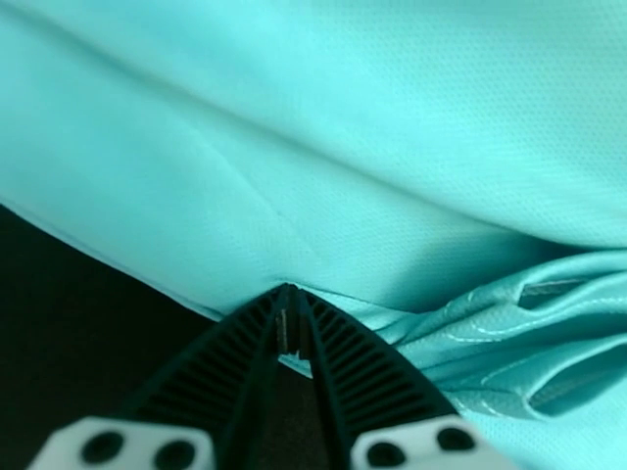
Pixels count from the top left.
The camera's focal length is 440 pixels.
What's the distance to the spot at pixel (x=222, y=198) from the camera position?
12.8 cm
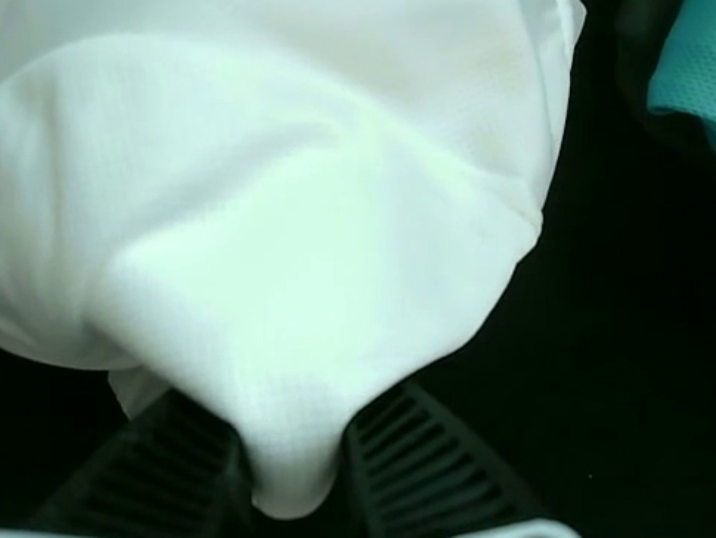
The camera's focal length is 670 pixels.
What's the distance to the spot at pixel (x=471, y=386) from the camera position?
22.3 cm
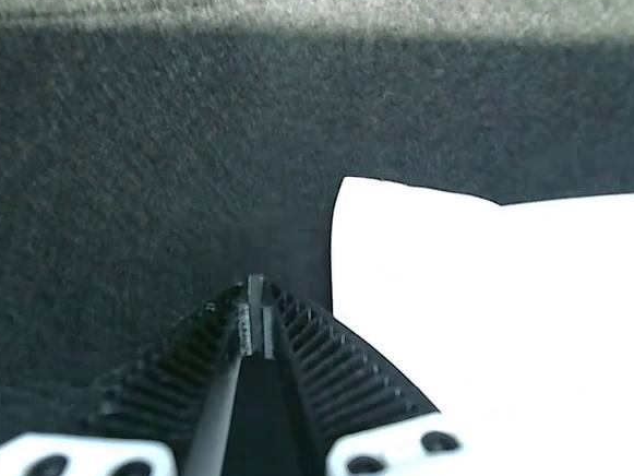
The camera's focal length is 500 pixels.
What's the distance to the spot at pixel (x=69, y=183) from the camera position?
15.5 cm
